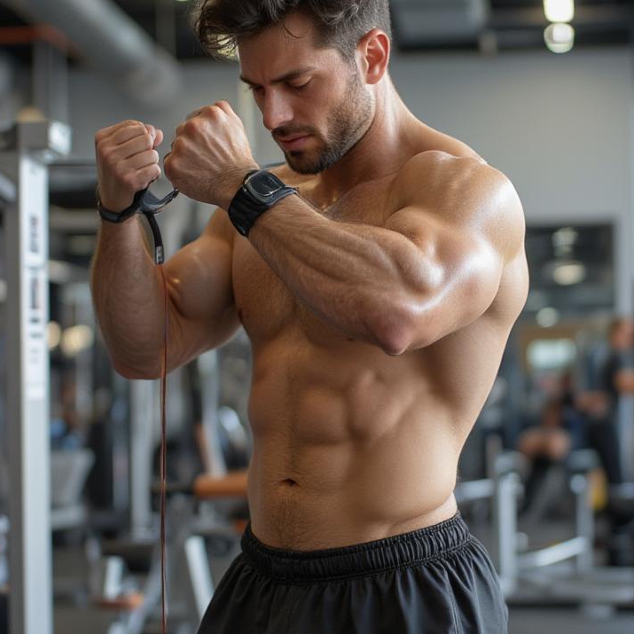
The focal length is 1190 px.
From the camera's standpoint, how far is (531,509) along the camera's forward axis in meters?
7.74

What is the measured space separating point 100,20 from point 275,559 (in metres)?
6.42

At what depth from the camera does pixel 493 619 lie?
5.03ft

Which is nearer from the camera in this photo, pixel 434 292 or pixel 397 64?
pixel 434 292

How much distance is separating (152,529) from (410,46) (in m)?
5.89

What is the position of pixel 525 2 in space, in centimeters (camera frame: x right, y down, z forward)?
(167, -253, 959)

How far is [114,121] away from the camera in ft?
33.4

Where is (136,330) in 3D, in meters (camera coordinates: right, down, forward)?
(-0.25, 0.02, 1.63)

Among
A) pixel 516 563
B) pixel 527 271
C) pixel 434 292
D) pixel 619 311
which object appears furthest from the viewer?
pixel 619 311

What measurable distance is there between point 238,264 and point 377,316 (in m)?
0.44

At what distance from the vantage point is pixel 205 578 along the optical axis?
4.26 m

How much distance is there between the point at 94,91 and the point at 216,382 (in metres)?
4.62

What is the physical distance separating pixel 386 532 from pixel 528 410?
933 centimetres

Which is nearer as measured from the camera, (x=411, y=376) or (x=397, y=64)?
(x=411, y=376)

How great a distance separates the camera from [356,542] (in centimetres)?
148

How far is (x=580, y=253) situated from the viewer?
10.3 m

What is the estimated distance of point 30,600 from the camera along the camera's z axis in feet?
9.02

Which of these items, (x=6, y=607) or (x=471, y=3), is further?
(x=471, y=3)

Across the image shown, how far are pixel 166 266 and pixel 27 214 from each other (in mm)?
1240

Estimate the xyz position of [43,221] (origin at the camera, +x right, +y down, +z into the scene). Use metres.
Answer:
(-0.67, -0.24, 2.92)

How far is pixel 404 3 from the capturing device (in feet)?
27.6

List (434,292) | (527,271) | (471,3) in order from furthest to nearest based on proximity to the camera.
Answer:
1. (471,3)
2. (527,271)
3. (434,292)

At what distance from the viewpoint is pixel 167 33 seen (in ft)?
32.4
